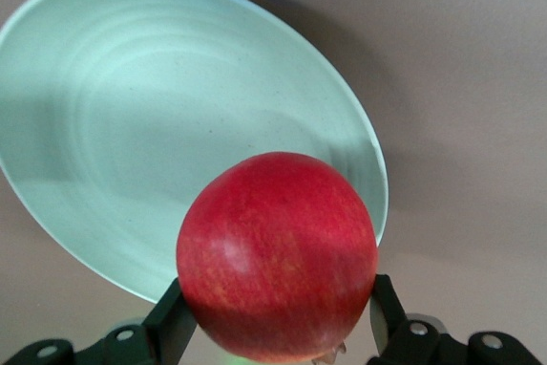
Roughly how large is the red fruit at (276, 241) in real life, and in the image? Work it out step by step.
Actual size ≈ 7.0 cm
Endpoints: (276, 152), (276, 362)
Size in pixels = 362 - 152 = 210 px
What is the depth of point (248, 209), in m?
0.115
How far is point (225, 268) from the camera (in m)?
0.111
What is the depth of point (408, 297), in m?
0.253
